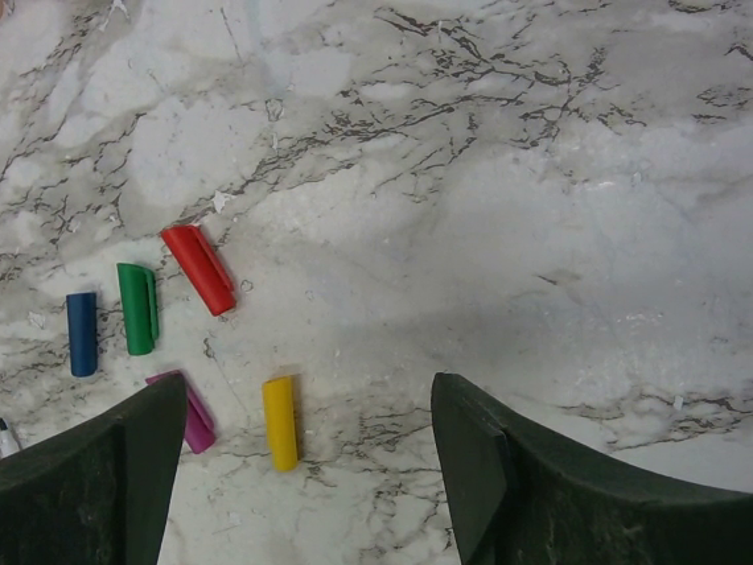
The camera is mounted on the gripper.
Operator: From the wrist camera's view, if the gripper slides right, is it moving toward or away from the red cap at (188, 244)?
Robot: away from
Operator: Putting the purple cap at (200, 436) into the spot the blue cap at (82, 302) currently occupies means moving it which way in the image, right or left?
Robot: left
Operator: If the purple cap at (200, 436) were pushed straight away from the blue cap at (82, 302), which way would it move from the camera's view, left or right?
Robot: right
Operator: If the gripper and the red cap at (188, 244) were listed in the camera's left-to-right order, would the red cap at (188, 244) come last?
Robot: no
